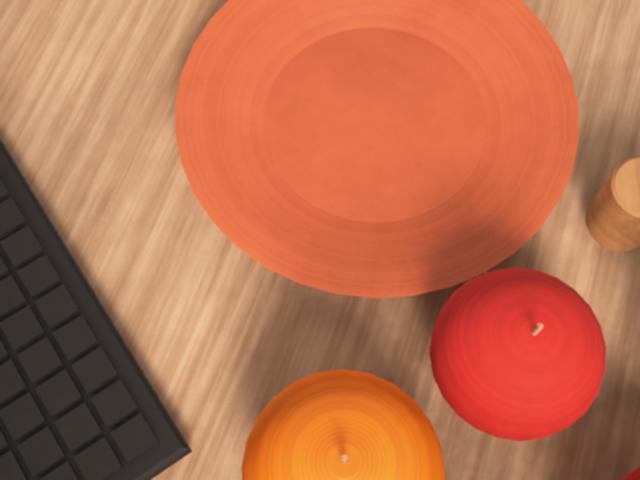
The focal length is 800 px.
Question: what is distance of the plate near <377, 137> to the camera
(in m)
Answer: ~0.434 m

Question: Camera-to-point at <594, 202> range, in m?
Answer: ~0.405 m

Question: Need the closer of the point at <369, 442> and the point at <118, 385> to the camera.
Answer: the point at <369, 442>

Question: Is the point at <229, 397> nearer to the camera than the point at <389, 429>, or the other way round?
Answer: the point at <389, 429>

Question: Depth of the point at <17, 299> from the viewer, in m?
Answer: ~0.390 m

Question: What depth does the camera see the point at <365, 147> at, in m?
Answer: ~0.432 m

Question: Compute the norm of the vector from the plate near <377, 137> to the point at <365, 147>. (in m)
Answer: ~0.009 m

